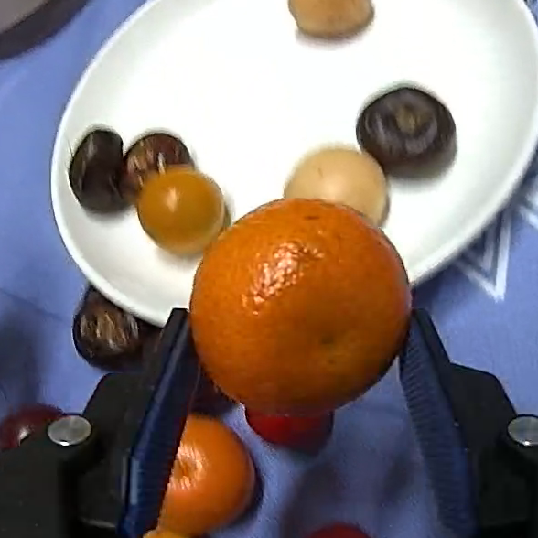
estimated width of the mandarin at 303,295 (inches): 1.7
far object the mandarin at 303,295 vs the plate: plate
